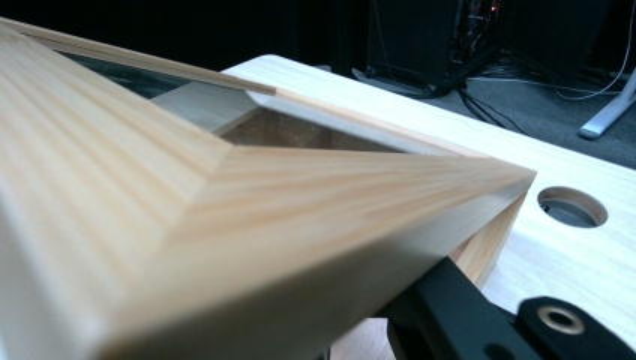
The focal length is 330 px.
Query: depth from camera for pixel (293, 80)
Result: about 52.8 centimeters
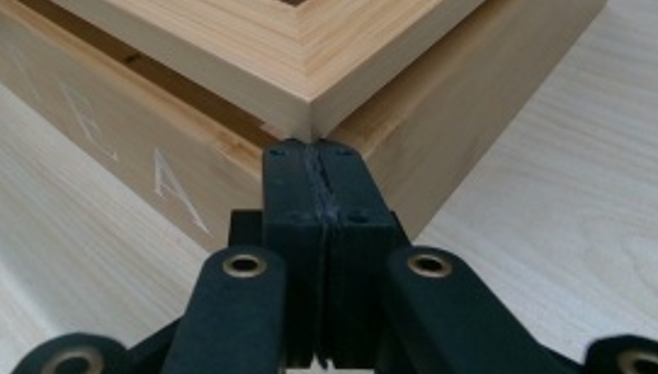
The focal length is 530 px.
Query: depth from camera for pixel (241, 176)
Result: about 11.7 centimeters
